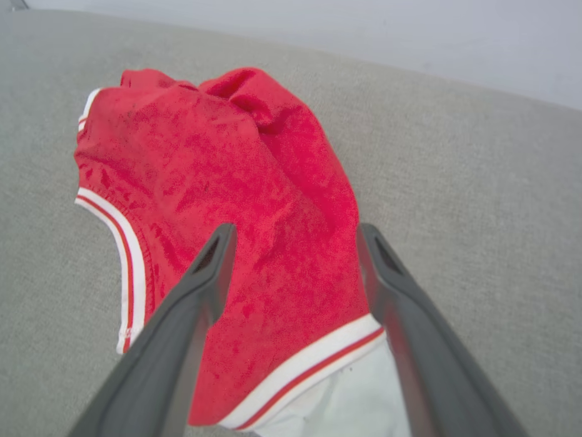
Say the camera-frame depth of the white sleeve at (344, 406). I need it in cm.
Approx. 17.5 cm.
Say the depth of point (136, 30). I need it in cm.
Approx. 43.0 cm.
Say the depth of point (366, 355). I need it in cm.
Approx. 18.1 cm.
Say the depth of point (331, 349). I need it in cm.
Approx. 17.8 cm.
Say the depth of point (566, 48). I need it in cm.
Approx. 42.2 cm.
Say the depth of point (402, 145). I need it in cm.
Approx. 28.3 cm.
